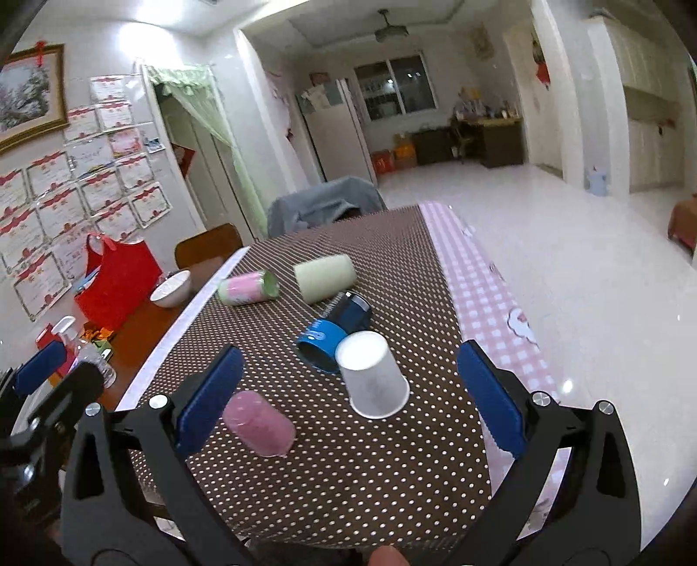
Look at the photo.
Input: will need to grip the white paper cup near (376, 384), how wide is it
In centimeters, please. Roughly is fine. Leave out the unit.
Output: 6
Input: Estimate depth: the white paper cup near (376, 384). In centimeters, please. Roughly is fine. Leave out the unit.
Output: 25
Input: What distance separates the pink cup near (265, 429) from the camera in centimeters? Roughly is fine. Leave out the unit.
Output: 24
